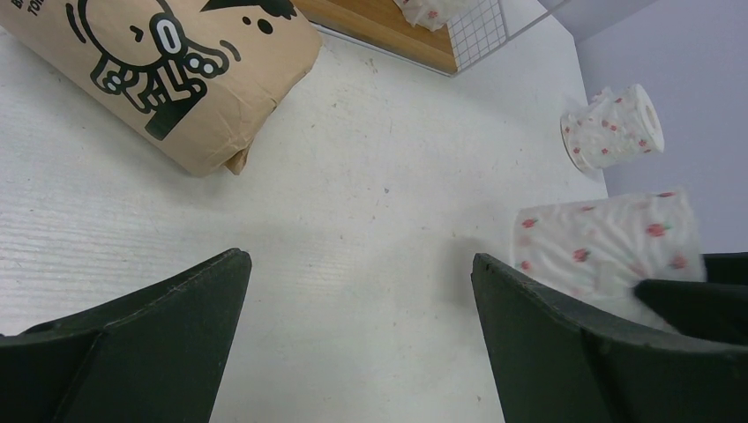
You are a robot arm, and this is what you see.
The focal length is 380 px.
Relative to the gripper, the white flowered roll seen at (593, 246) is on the right.
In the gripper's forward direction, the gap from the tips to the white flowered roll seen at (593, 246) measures 2.6in.
